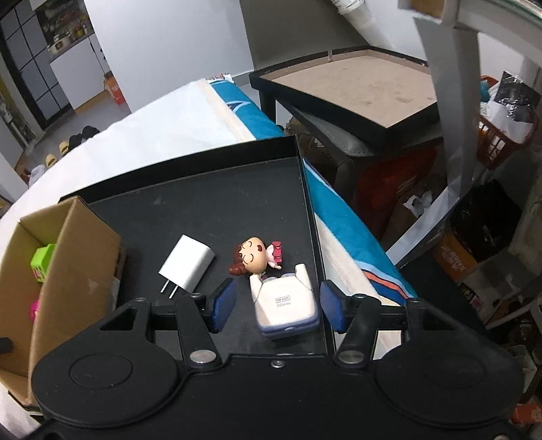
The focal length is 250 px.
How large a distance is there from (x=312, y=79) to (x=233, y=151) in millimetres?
322

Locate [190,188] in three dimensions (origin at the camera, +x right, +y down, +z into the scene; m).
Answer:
(-0.108, -0.044, 0.301)

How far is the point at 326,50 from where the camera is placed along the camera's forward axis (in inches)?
20.83

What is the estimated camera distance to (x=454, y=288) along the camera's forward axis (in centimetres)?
43.2

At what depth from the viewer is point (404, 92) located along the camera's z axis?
0.410 m

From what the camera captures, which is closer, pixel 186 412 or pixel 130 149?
pixel 186 412

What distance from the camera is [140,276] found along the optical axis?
24.1 cm

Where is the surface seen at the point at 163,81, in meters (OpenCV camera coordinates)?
(-0.663, -0.828, 1.199)

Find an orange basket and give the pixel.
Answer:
(501, 138)

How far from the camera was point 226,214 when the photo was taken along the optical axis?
0.884 feet

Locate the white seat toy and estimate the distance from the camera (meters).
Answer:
(288, 304), 0.164 meters

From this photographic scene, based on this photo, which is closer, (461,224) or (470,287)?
(461,224)

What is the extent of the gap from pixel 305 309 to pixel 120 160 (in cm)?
40.7

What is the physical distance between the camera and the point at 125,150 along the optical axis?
15.53 inches

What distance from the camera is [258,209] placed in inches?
10.50

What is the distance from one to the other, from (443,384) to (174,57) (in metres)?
1.577

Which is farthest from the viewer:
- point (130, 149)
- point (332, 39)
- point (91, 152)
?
point (332, 39)

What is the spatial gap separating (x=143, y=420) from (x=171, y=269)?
0.654 ft

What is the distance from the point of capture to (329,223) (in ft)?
0.814
